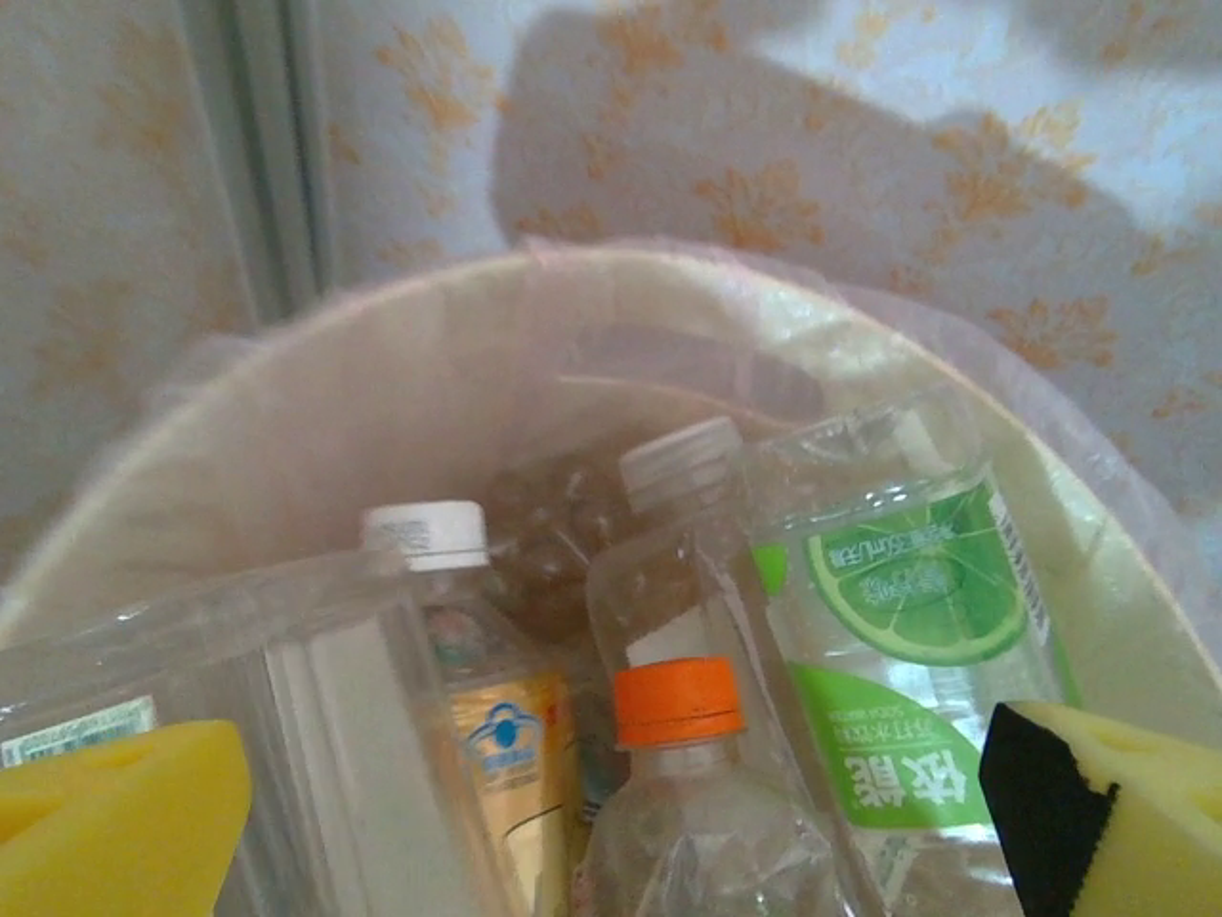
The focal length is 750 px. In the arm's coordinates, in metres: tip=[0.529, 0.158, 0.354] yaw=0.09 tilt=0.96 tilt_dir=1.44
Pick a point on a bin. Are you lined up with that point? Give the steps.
Bin: pixel (287, 402)
Going straight down, the gripper lands at: (509, 783)
Error right in the image ≈ -0.056 m
Error up in the image ≈ 0.075 m
Image right, in the arm's axes = (cos(yaw), sin(yaw)) = (cos(0.09), sin(0.09)) = (0.996, 0.090)
Image up, in the arm's axes = (-sin(yaw), cos(yaw)) = (-0.090, 0.996)
Move = error right × image right + error up × image up = -0.056 × (0.996, 0.090) + 0.075 × (-0.090, 0.996) = (-0.063, 0.070) m
Target = tip + move = (0.529, 0.158) + (-0.063, 0.070) = (0.466, 0.228) m
Length of the move = √((-0.063)² + 0.070²) = 0.094 m
Lined up (within 0.02 m)? 0.094 ≥ 0.02, so no
